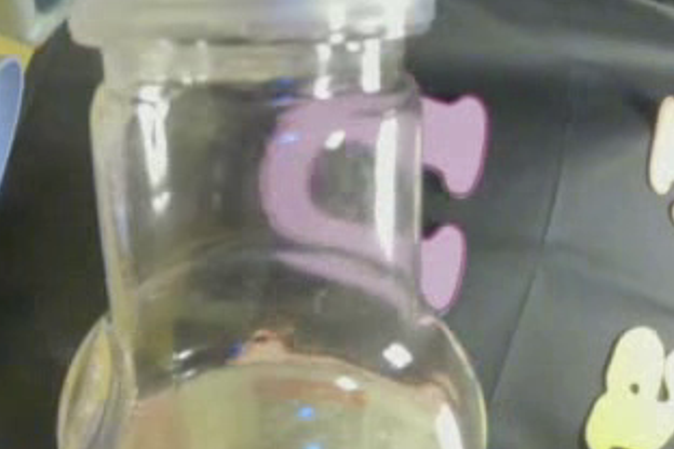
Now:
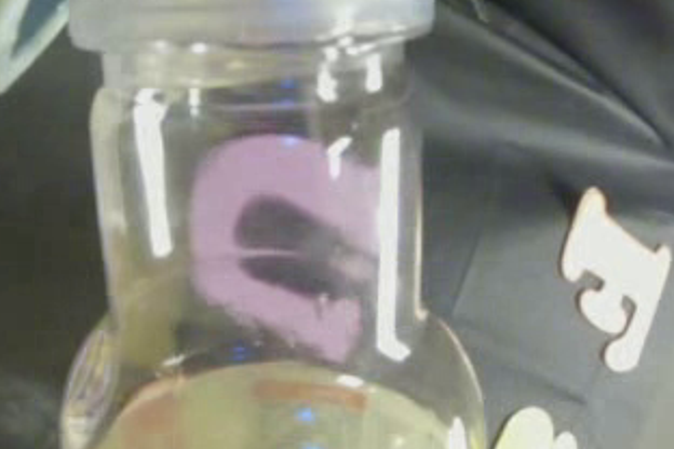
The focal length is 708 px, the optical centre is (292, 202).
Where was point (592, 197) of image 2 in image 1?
[671, 106]
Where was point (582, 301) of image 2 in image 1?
out of view
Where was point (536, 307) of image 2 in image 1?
[629, 224]
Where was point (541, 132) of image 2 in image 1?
[609, 46]
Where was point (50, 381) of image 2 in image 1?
hidden
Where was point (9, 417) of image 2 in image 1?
hidden
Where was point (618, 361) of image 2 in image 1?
out of view
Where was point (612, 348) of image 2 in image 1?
out of view
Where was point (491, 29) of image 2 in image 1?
out of view
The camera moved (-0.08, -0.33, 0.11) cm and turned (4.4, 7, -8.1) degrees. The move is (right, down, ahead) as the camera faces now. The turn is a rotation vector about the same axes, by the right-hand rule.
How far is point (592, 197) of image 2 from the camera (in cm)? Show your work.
Match in image 1: (671, 106)
Lens distortion: too large to triangulate
Depth: about 119.3 cm
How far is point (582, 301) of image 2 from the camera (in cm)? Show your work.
Match in image 1: out of view, so can't triangulate
Depth: about 116.0 cm
